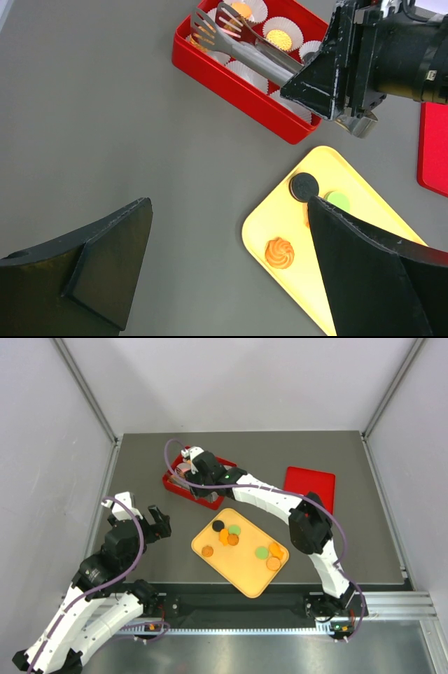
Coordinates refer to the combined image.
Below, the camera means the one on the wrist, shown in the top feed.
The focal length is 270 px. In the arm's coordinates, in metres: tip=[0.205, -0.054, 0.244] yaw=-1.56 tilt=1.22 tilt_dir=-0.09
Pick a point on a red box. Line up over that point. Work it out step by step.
Red box: pixel (238, 84)
Where the gripper would land: (186, 238)
Gap right in the image ≈ 0.057 m
Gap up in the image ≈ 0.208 m
Image right, in the arm's axes = (cos(yaw), sin(yaw)) = (cos(-1.56), sin(-1.56)) = (0.011, -1.000)
Image up, in the arm's axes = (-sin(yaw), cos(yaw)) = (1.000, 0.011)
Move = gap right · image right + gap up · image up = 0.057 · (0.011, -1.000) + 0.208 · (1.000, 0.011) = (0.209, -0.055) m
New position = tip + move = (0.205, -0.054) + (0.209, -0.055) = (0.414, -0.109) m
Distance to move = √(0.209² + (-0.055)²) = 0.216 m
Lined up before moving (within 0.02 m)? 0.216 ≥ 0.02, so no
